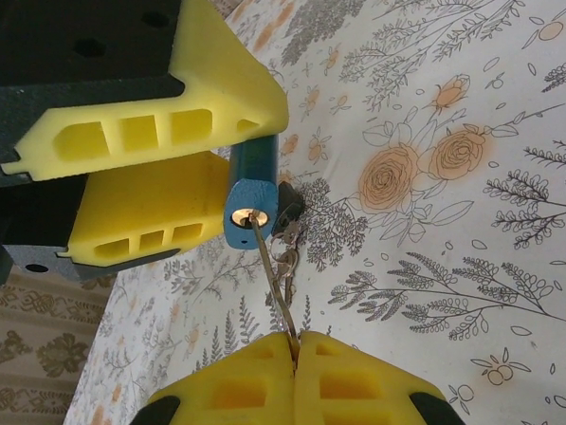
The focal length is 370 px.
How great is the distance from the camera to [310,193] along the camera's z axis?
0.259 metres

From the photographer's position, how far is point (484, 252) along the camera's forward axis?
149 mm

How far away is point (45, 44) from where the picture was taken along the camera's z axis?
6.9 centimetres

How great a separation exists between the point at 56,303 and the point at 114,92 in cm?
65.2

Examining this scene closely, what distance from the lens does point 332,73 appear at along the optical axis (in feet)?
0.972

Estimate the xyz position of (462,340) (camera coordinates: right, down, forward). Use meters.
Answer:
(0.071, 0.050, 0.143)

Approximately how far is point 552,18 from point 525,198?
0.288 feet

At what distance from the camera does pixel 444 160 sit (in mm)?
181

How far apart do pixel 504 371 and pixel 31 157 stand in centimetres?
15.5

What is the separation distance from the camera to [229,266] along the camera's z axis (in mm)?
312

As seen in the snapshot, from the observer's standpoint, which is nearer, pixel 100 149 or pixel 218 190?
pixel 100 149

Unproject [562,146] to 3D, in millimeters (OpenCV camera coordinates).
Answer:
(108, -26, 140)

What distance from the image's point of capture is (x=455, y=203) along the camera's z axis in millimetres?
168

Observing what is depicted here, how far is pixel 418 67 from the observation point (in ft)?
0.723

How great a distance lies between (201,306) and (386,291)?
0.195 meters

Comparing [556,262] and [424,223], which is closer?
[556,262]

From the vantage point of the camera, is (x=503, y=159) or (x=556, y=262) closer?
(x=556, y=262)

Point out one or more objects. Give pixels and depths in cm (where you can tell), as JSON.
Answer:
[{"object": "key", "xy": [269, 267]}, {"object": "keyhole", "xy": [241, 216], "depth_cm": 10.8}]
